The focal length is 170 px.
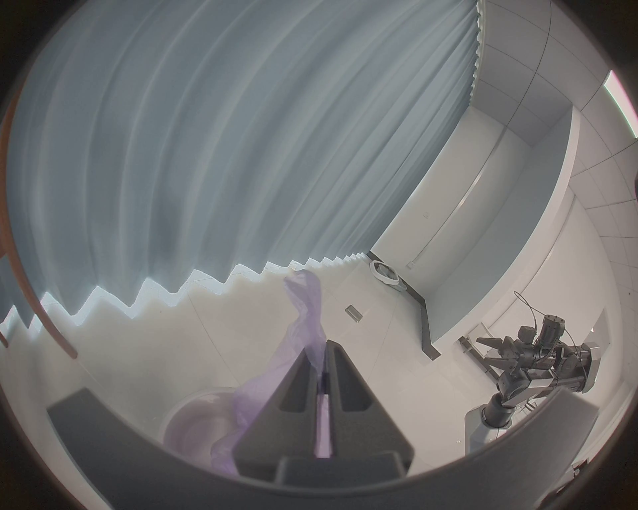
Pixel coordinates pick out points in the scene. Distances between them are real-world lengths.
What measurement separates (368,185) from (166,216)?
103.6cm

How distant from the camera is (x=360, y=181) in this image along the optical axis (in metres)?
0.938

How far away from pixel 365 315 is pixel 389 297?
0.599 m

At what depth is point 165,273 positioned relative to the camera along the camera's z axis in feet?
1.429

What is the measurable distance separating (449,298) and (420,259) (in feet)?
2.118

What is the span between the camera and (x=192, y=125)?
24.6cm

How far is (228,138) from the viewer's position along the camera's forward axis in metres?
0.342

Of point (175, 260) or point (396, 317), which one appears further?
point (396, 317)

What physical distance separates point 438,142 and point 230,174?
192.3cm

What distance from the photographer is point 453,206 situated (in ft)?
5.517

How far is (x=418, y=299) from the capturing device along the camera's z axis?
1.990 meters

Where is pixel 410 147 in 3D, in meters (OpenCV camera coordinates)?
(0.658, -0.778, 1.023)

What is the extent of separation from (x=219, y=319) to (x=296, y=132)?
2.175 feet

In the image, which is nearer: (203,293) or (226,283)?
(203,293)

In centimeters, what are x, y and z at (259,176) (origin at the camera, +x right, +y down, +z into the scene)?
(-17.2, -23.0, 46.2)

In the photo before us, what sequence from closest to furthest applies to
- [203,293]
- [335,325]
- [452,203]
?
1. [203,293]
2. [335,325]
3. [452,203]

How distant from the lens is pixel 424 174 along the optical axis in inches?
66.77

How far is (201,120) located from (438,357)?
1791 mm

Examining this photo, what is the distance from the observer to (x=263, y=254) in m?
0.782

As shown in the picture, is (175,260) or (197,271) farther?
(197,271)

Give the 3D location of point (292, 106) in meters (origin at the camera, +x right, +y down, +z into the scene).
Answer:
(-0.071, -0.400, 0.371)

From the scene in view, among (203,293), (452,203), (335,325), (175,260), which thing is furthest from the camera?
(452,203)

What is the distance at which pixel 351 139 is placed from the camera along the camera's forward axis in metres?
0.647
